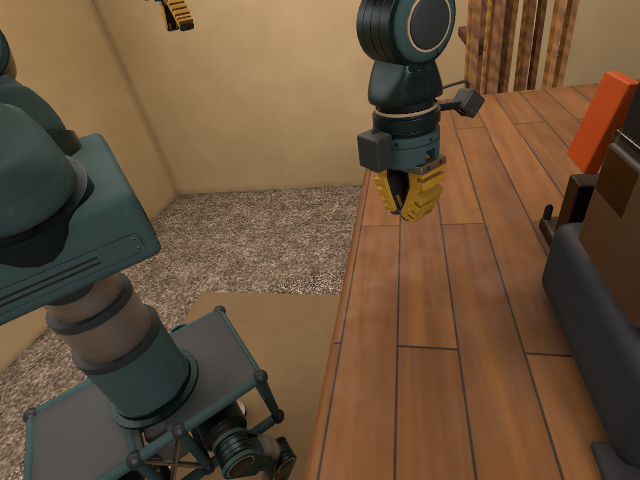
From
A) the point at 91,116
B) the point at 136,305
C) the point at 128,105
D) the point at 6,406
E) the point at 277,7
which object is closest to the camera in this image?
the point at 136,305

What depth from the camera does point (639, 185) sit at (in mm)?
227

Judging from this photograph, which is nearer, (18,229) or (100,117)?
(18,229)

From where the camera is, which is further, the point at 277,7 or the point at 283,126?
the point at 283,126

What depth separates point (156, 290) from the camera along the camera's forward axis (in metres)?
1.892

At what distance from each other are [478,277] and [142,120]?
2.618m

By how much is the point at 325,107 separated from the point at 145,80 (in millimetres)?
1192

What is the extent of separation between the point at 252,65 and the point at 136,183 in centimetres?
109.8

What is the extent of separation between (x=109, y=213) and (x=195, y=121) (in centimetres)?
220.8

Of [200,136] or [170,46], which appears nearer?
[170,46]

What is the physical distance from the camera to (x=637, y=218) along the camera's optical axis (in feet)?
0.751

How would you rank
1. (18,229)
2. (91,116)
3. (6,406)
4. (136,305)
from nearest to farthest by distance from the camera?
1. (18,229)
2. (136,305)
3. (6,406)
4. (91,116)

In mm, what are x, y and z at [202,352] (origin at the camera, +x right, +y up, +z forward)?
(-288, -276, 869)

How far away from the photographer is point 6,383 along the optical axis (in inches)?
60.63

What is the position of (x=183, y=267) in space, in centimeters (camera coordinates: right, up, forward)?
(-77.8, -15.7, 202.1)

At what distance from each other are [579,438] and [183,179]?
2818 mm

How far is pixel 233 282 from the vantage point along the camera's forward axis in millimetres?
1843

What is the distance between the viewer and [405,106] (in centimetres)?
33.6

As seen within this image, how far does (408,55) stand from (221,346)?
2.546 feet

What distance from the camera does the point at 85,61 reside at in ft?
6.636

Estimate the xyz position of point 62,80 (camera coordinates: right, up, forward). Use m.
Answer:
(-1.370, 0.849, 1.886)

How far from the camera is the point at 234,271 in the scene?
6.286ft

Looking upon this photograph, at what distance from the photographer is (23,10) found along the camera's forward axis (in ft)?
5.574
